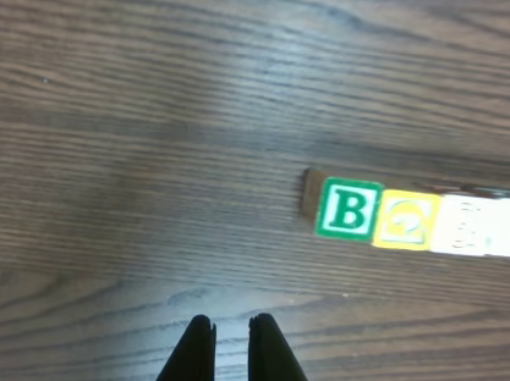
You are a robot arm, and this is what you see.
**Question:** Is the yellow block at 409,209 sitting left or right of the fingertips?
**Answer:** right

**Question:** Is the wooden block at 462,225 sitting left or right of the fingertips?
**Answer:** right

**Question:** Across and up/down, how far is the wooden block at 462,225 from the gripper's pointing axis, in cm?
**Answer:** 11.8 cm right, then 2.7 cm down

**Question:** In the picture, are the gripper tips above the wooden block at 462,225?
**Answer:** no

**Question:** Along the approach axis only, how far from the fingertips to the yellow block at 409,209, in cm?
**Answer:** around 10.1 cm

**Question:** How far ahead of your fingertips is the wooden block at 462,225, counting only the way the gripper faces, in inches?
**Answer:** around 3.9 in

